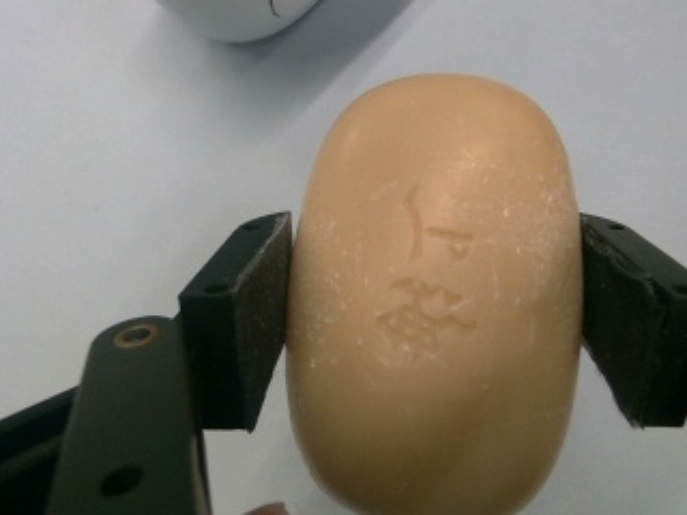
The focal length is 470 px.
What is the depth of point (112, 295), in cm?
18.6
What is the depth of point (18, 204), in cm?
19.7
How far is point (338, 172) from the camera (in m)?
0.092
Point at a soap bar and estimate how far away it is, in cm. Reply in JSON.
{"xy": [434, 282], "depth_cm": 8.0}
